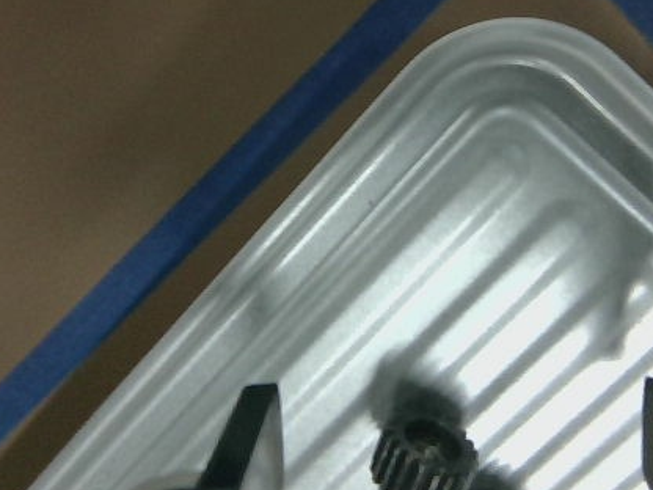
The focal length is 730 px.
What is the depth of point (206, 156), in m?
0.16
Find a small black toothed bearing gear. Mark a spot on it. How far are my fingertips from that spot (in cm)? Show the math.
Where the fingertips would meet: at (458, 409), depth ≈ 16.0 cm
Small black toothed bearing gear: at (424, 460), depth ≈ 14.9 cm
Ahead = object depth − fingertip depth = 14.9 − 16.0 = -1.1 cm
Right of the fingertips ≈ -0.8 cm
Down from the fingertips ≈ 0.7 cm
Straight-line distance = √(ahead² + right² + down²) = √((-1.1)² + (-0.8)² + 0.7²) = 1.5 cm
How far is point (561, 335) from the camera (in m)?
0.16
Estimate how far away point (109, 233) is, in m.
0.16
